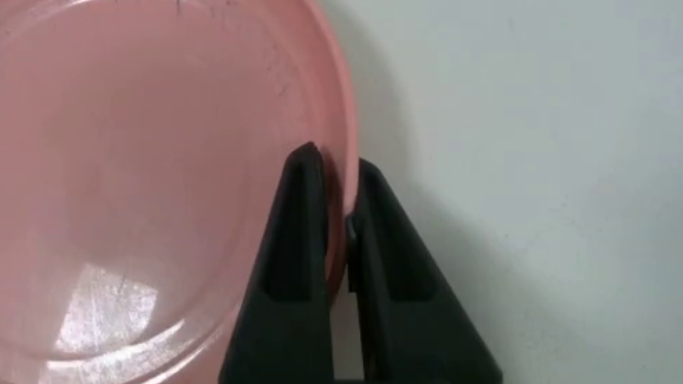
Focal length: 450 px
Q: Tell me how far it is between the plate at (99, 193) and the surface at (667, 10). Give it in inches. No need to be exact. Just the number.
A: 7
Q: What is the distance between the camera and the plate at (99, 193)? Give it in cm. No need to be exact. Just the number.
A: 14
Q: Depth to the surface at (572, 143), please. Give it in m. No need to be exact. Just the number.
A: 0.12
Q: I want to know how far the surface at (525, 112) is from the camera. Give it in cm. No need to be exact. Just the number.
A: 13
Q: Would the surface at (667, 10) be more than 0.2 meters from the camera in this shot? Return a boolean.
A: false
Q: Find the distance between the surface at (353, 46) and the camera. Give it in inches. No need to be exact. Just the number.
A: 5
